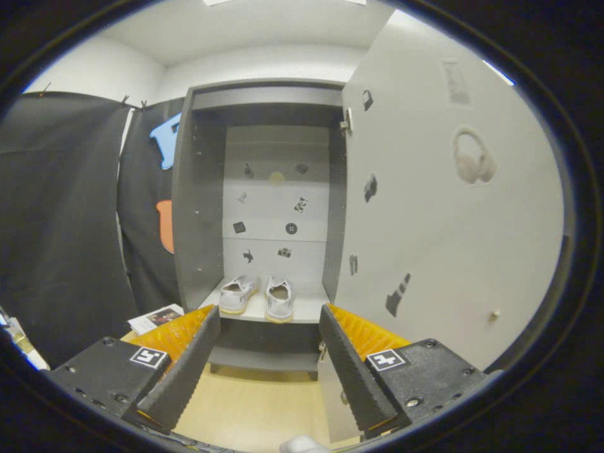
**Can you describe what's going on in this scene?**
A gripper with two jaws faces a tall grey cabinet whose light-coloured door stands open to the right. A pair of pale shoes sits on a shelf inside, and the back panel and door are decorated with dark pictures of various objects. Black curtains hang on the left, with a blue and an orange shape beside the cabinet.

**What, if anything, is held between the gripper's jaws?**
Nothing is held between the jaws.

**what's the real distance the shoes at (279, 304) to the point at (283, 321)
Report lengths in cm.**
That's roughly 4.9 cm.

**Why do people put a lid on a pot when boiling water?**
A lid keeps the heat in, so the water boils faster.

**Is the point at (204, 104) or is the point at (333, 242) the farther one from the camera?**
The point at (333, 242) is further.

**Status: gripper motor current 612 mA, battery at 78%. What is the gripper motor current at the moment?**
The gripper motor current is 612 mA.

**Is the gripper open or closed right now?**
It's open.

